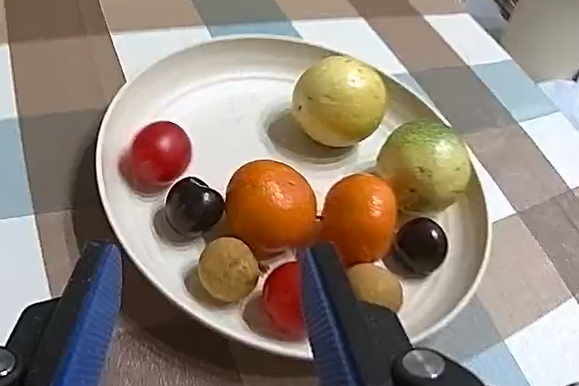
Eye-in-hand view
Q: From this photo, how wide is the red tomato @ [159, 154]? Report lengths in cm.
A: 2.7 cm
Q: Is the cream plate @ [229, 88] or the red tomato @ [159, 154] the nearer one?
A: The red tomato
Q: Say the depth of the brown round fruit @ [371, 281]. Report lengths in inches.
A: 8.4 in
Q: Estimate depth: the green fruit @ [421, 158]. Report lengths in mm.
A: 249 mm
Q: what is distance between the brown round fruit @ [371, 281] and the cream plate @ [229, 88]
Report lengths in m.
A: 0.141 m
